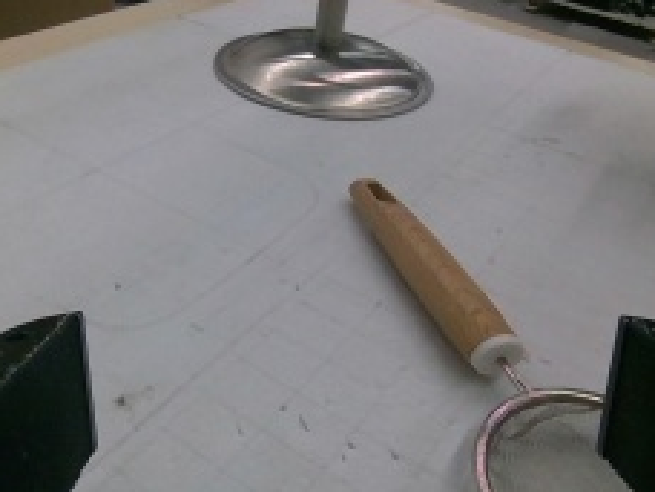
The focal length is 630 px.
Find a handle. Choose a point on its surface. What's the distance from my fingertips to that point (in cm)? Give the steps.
Where the fingertips would meet: pixel (337, 355), depth: about 11.4 cm
Handle: pixel (469, 317), depth: about 22.1 cm
Forward = object depth - fingertip depth = 22.1 - 11.4 = 10.7 cm
Right of the fingertips: about 5.6 cm
Down from the fingertips: about -0.6 cm
Total distance = sqrt(forward^2 + right^2 + down^2) = sqrt(10.7^2 + 5.6^2 + (-0.6)^2) = 12.1 cm
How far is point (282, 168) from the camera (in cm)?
32.5
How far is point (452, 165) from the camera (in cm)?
34.4
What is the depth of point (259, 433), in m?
0.198
